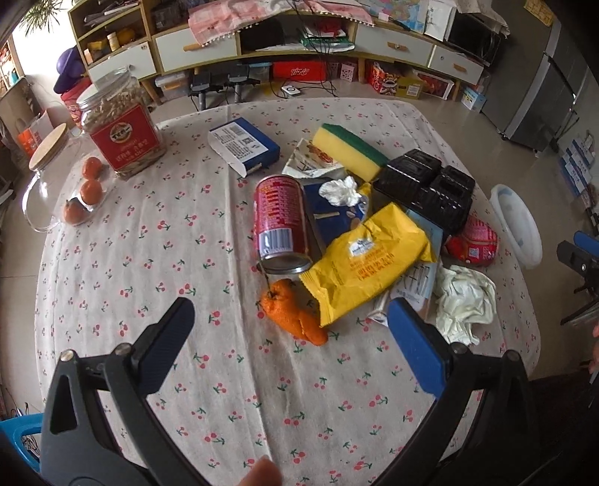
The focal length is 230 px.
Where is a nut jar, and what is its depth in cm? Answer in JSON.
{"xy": [115, 117], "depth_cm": 19.5}
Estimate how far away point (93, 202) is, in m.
0.25
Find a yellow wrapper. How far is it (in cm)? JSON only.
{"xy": [369, 257], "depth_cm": 19.2}
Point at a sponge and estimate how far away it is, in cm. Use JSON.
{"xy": [348, 149], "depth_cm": 23.8}
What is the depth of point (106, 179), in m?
0.28
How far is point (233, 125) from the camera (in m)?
0.28
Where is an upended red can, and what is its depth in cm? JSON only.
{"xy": [279, 218], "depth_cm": 19.3}
